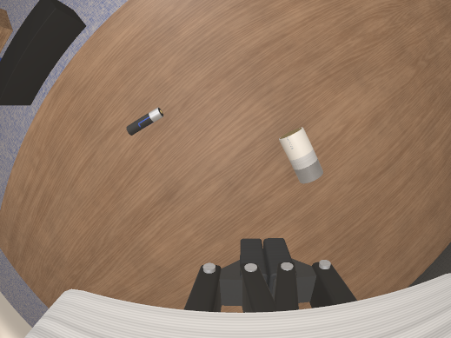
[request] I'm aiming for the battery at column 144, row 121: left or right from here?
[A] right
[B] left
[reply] B
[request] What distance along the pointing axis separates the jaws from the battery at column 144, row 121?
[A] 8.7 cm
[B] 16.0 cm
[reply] B
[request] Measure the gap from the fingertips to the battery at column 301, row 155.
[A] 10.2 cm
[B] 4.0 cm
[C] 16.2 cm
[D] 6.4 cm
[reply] C
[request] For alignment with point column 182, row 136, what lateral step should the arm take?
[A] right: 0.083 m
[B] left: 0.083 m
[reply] B
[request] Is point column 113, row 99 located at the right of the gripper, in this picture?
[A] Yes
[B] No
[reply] B
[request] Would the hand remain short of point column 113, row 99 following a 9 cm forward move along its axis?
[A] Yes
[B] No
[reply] A
